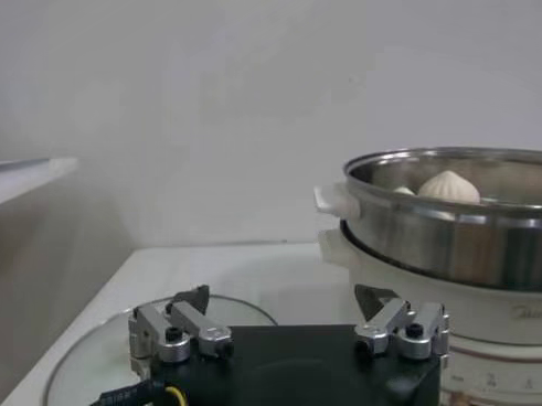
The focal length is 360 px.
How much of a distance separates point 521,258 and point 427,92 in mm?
479

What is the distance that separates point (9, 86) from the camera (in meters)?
0.683

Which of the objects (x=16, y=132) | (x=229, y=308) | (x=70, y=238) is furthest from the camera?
(x=70, y=238)

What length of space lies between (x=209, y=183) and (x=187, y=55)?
0.246m

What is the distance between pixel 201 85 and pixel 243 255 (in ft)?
1.111

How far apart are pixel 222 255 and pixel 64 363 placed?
34.4 cm

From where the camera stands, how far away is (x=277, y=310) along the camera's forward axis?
0.545 m

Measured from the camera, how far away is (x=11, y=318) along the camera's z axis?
0.841 m

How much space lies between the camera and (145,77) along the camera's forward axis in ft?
2.225

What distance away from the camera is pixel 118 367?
43.3cm

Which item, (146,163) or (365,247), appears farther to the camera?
(146,163)

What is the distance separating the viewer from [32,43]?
0.660m

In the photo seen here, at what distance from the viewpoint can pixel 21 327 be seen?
2.786 ft

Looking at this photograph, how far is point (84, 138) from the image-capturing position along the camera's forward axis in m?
0.714

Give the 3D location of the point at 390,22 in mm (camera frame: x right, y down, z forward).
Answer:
(210, -318, 644)

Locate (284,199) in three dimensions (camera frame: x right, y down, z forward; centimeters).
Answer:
(2.7, -0.8, 75.1)

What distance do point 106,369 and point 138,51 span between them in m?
0.536

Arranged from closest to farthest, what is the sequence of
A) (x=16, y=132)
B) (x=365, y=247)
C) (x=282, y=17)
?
(x=365, y=247) < (x=282, y=17) < (x=16, y=132)

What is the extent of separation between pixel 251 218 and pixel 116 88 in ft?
1.198

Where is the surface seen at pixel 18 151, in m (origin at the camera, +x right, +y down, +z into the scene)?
(-0.514, -0.104, 0.721)

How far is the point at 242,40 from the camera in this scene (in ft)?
2.154

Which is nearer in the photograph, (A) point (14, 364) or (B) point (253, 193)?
(B) point (253, 193)

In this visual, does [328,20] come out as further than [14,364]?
No
